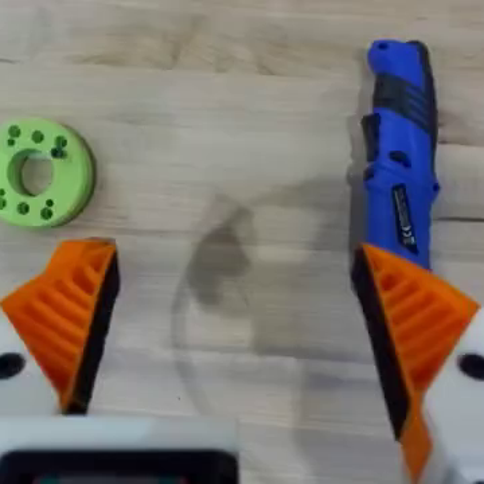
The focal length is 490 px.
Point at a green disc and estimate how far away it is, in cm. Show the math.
Location: (30, 136)
Edge pixels: (36, 118), (36, 226)
Span in the image = 226 - 118 = 108 px
Physical span ≈ 8.4 cm
Depth = focal length · physical span / span in the image = 490 · 8.4 / 108 = 38.1 cm
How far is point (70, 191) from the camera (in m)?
0.385
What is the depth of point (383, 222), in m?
0.355
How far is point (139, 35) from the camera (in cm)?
40.1
